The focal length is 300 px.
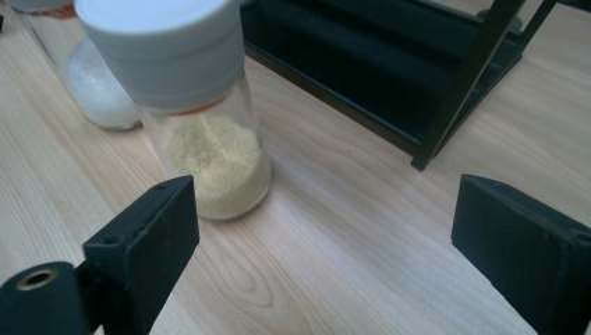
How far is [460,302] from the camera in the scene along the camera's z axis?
0.477 ft

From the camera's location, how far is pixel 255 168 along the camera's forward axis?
156 millimetres

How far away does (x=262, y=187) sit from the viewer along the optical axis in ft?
0.546

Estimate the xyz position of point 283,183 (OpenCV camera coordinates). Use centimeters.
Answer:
(-0.7, 1.0, 18.7)

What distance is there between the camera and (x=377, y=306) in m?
0.145

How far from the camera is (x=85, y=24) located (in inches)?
3.67

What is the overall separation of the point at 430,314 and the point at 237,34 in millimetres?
148

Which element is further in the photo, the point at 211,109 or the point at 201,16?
the point at 211,109

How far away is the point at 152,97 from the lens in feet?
0.354

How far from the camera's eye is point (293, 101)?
0.233m

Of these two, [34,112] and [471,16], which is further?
[471,16]

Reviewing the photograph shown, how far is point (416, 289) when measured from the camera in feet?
0.489

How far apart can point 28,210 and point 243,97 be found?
168 millimetres

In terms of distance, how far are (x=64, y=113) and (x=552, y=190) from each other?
356 mm

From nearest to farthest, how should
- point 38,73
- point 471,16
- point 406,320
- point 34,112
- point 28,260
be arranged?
point 406,320, point 28,260, point 34,112, point 38,73, point 471,16

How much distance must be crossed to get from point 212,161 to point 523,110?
0.729 feet

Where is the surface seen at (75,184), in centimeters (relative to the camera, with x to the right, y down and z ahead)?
(-14.7, 1.2, 20.1)

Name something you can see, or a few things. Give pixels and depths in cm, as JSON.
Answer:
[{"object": "tan jar", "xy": [198, 119], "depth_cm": 12.0}, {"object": "white-grain jar", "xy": [91, 84], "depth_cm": 19.7}]
